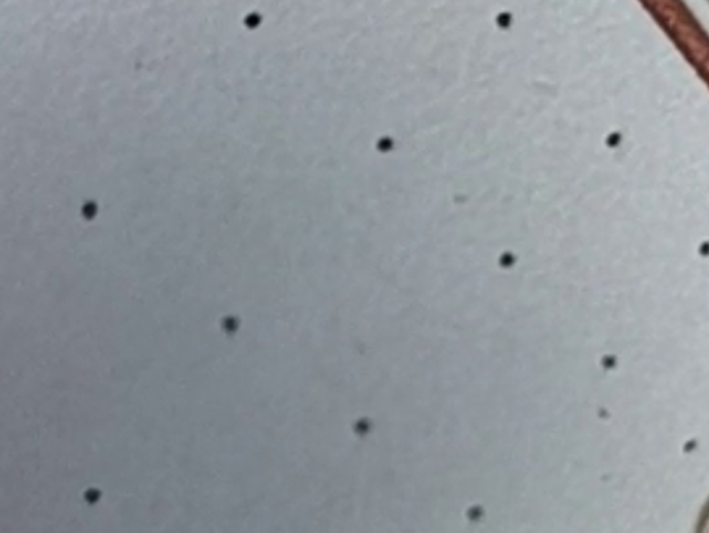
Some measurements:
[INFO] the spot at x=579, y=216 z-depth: 0.077m
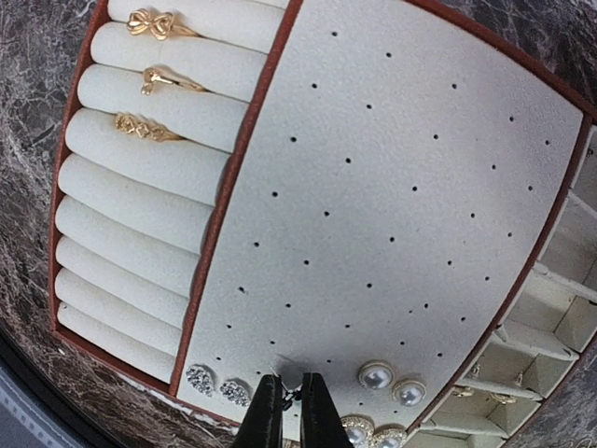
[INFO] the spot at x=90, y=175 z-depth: 0.085m
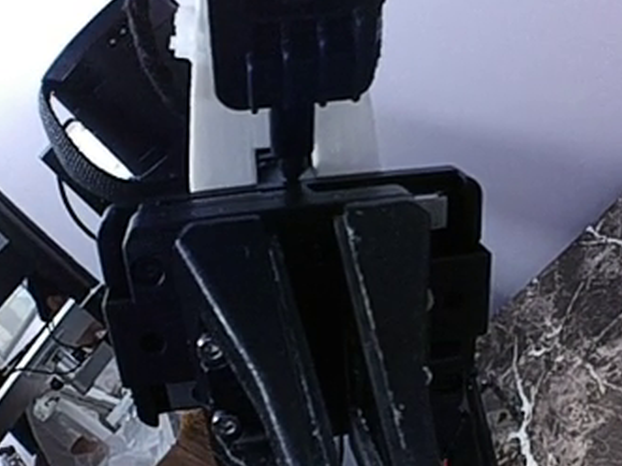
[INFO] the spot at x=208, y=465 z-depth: 0.835m
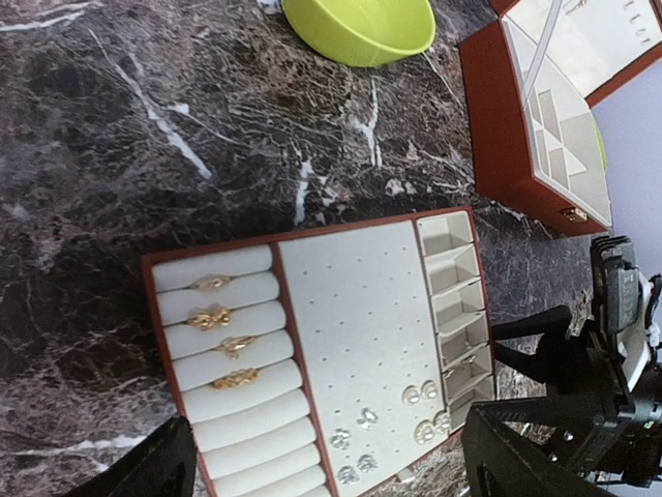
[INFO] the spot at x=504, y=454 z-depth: 0.067m
